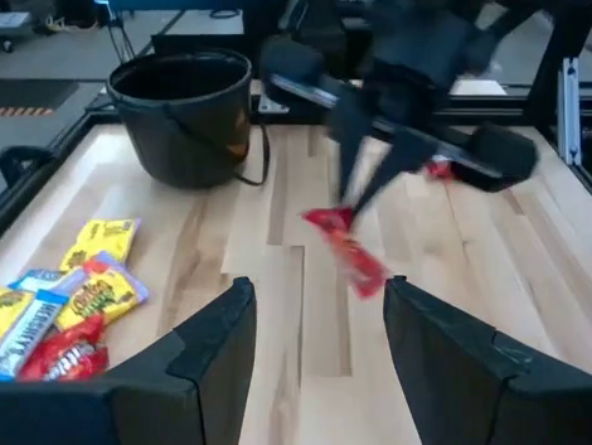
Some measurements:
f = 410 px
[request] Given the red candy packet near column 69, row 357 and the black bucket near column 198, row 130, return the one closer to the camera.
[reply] The red candy packet
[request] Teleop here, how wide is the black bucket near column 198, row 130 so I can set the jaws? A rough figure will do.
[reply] 6 in
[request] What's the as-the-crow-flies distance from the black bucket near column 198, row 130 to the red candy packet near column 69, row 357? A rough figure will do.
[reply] 10 in
